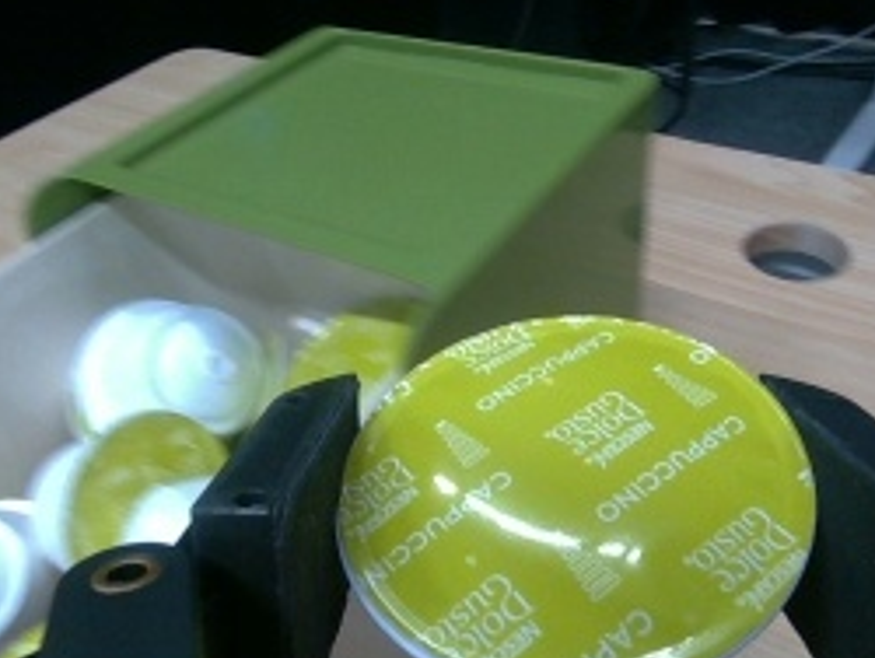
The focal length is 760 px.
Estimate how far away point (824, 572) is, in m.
0.082
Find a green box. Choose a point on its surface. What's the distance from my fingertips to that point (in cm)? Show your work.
Where the fingertips would meet: pixel (538, 446), depth ≈ 11.2 cm
Green box: pixel (432, 162), depth ≈ 21.1 cm
Forward = object depth − fingertip depth = 21.1 − 11.2 = 9.9 cm
Right of the fingertips ≈ -2.2 cm
Down from the fingertips ≈ -7.3 cm
Distance = √(forward² + right² + down²) = √(9.9² + (-2.2)² + (-7.3)²) = 12.5 cm
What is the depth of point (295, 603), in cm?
7.3
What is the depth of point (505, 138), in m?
0.218
